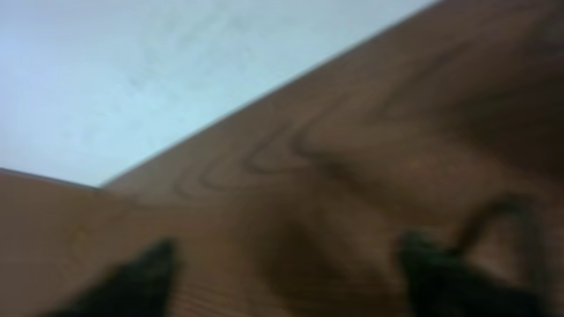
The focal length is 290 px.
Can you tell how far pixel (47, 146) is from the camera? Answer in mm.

626 mm

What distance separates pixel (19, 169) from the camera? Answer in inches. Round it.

30 in

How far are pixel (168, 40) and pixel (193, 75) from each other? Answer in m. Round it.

0.06 m

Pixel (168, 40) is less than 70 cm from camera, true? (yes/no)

Yes

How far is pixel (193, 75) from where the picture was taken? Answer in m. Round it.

0.40 m

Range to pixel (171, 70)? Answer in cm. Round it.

39 cm

